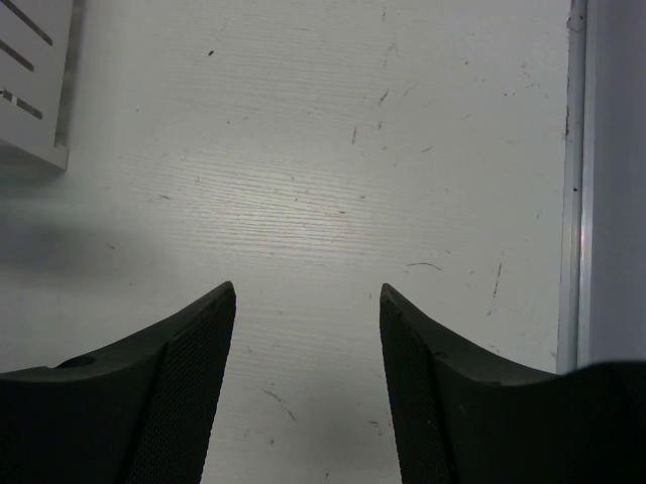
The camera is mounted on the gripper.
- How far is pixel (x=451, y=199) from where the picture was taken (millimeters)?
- Approximately 340 millimeters
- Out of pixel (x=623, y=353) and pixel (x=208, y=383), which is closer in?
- Pixel (x=208, y=383)
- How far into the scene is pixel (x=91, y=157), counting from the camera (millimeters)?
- Approximately 342 millimeters
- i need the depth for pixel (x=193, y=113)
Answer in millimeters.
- Approximately 347 millimeters
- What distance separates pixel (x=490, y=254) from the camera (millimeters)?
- Approximately 335 millimeters
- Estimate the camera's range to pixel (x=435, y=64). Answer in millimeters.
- Approximately 354 millimeters
